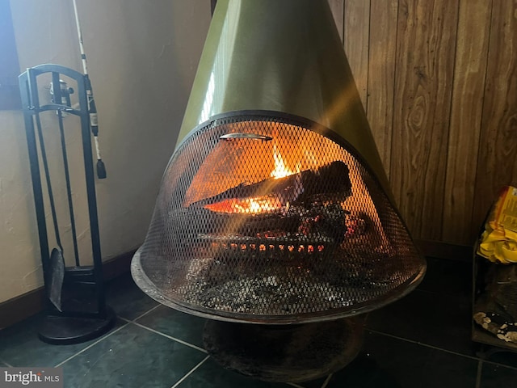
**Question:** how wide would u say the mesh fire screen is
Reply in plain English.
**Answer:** The real-world width of the mesh fire screen is close to 0.64 m.

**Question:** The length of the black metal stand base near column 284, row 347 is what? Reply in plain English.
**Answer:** From one end to the other, the black metal stand base near column 284, row 347 is roughly 0.41 m.

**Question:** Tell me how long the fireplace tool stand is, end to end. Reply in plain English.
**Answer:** The overall length of the fireplace tool stand works out to 0.81 m.

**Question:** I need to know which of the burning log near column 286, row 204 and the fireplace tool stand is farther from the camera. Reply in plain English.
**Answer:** Of the burning log near column 286, row 204 and the fireplace tool stand, the more remote from the camera is the fireplace tool stand.

